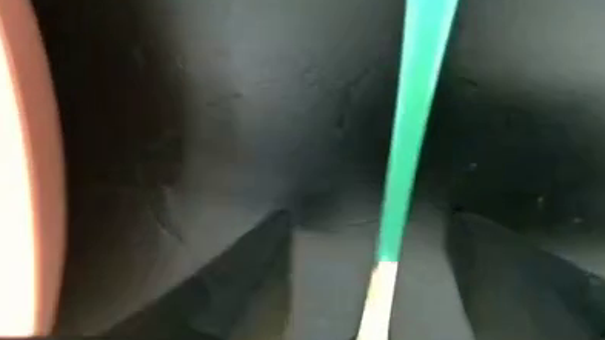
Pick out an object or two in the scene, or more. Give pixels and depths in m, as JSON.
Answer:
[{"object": "spoon", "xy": [410, 160], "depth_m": 0.089}]

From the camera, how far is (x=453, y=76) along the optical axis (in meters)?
0.083

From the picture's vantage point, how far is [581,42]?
7.6cm

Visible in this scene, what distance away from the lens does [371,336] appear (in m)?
0.101

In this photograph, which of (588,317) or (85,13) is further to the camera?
(85,13)

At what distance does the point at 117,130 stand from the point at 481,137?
0.070 m

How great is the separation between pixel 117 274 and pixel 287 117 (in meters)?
0.050

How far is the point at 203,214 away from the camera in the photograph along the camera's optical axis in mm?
101

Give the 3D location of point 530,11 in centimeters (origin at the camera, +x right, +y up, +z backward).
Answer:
(3.7, 2.6, -7.7)

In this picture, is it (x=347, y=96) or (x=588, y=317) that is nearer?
(x=588, y=317)

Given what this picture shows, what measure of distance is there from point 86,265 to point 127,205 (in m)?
0.016

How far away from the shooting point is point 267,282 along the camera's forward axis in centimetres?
7.7

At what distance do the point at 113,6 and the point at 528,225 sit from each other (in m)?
0.086

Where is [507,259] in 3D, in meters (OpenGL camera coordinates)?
(0.034, -0.015, -0.080)

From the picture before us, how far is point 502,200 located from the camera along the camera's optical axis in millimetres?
87

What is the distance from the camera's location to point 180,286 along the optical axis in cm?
7.3

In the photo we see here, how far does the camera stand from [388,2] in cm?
8.2

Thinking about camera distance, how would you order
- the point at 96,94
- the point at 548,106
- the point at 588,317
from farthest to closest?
the point at 96,94 > the point at 548,106 > the point at 588,317
